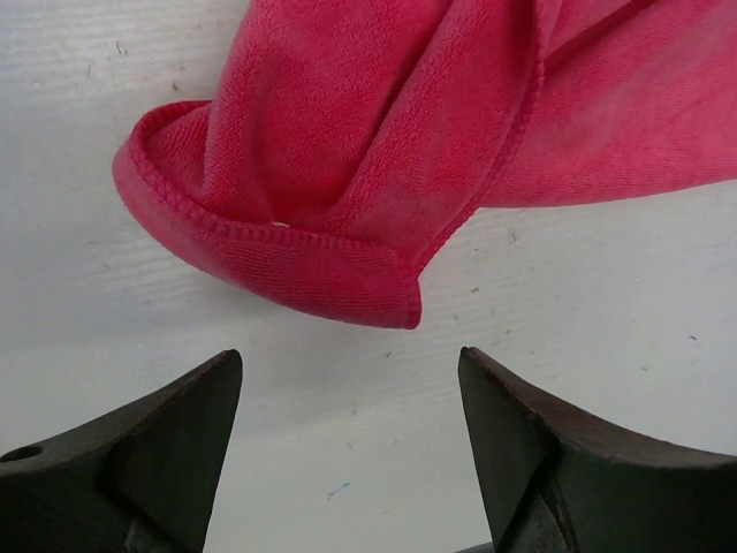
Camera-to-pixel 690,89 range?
Approximately 17.1cm.

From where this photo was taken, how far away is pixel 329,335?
Approximately 20.0cm.

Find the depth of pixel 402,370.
Approximately 21.6cm.

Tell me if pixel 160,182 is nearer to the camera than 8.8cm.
No.

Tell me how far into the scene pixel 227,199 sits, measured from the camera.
Approximately 13.5cm.

